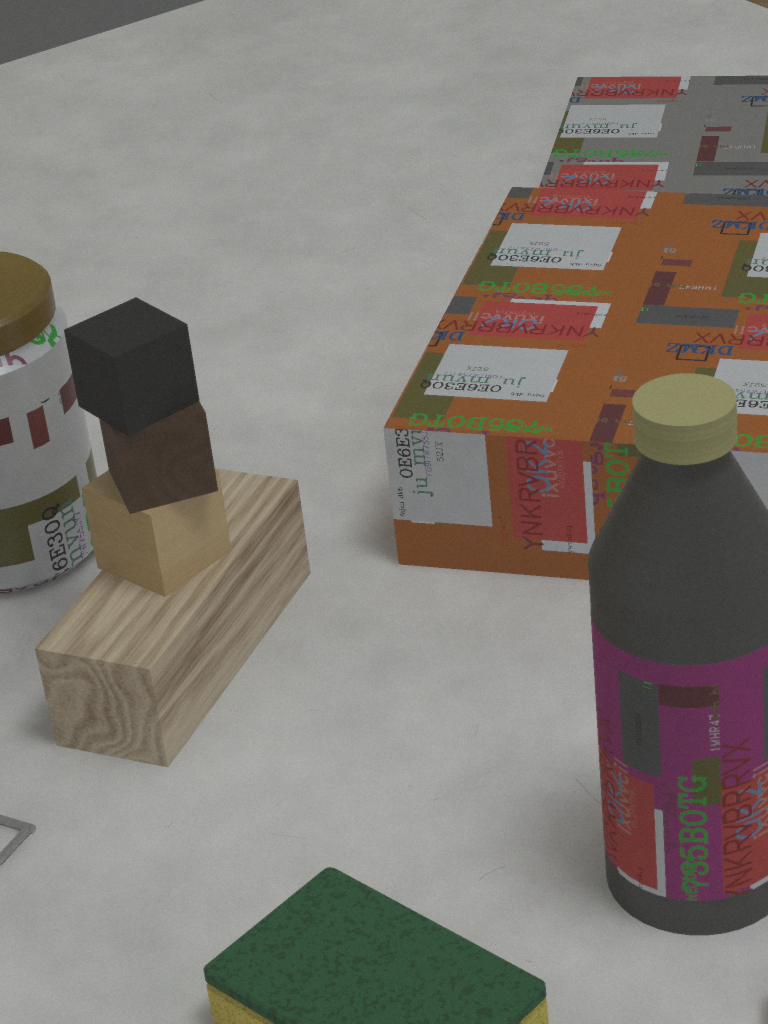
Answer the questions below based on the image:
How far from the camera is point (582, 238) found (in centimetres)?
102.0

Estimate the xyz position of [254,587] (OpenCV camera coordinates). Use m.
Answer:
(-0.050, 0.029, 0.890)

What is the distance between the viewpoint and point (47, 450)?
3.010ft

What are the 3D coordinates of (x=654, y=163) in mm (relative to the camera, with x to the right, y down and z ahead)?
(140, -181, 1201)

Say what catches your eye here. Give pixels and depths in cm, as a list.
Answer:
- cube [162,460]: 83.0 cm

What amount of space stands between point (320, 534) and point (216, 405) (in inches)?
4.92

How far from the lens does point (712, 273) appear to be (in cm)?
98.0

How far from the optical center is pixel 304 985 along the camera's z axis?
27.85 inches

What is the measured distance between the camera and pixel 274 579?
906mm

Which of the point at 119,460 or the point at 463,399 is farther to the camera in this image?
the point at 463,399

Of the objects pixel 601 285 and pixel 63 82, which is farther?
pixel 63 82

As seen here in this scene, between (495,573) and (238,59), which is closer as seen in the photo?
(495,573)

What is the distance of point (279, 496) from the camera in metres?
0.905

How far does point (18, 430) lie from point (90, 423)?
0.501 feet

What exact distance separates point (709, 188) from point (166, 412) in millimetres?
440

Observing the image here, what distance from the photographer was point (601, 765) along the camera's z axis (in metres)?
0.737

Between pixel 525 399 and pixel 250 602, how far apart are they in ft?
0.440

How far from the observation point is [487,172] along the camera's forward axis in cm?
124.2
